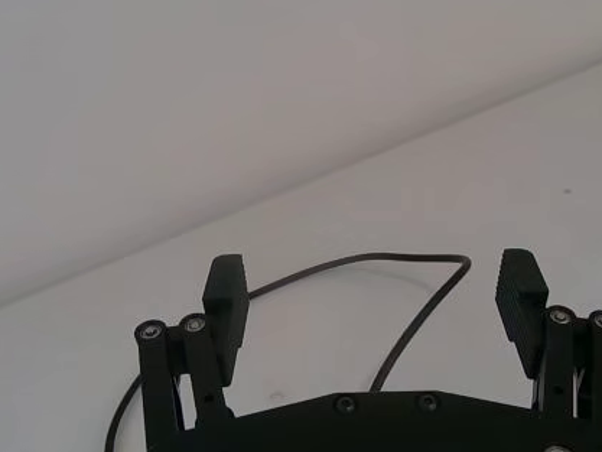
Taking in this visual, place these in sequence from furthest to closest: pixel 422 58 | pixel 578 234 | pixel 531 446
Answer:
pixel 422 58 → pixel 578 234 → pixel 531 446

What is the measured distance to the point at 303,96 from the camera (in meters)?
0.539

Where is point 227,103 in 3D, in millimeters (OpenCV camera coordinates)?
(-64, -108, 512)

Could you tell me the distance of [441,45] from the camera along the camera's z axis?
1.870 feet

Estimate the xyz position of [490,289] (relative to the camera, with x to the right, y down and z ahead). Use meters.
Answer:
(0.136, 0.046, 0.398)

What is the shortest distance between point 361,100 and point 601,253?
27.5 cm

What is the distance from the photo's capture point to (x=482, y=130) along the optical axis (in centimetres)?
58.0

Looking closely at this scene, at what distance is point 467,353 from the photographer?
1.190 ft

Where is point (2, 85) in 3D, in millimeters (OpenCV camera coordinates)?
(-218, -103, 438)

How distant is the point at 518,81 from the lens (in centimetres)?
63.6

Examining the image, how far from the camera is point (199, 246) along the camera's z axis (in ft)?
1.723

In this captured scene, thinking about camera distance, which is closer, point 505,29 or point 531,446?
point 531,446

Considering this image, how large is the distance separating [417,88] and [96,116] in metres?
0.313

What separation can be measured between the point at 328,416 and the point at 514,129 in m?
0.516

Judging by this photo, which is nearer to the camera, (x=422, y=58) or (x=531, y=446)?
(x=531, y=446)

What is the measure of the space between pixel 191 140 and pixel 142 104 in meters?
0.051

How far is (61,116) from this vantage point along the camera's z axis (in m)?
0.461

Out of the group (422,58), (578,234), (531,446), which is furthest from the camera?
(422,58)

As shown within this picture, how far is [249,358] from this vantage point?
409 millimetres

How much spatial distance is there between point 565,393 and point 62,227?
44.2 centimetres

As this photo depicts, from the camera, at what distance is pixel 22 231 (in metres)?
0.477

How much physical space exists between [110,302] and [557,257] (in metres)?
0.362
